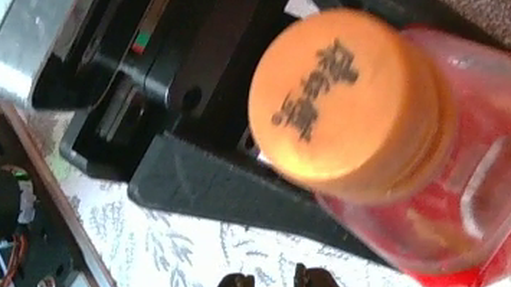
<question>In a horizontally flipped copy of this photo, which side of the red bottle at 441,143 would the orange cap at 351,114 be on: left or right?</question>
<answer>right</answer>
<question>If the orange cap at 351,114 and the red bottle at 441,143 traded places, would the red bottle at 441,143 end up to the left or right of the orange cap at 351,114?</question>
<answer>left</answer>
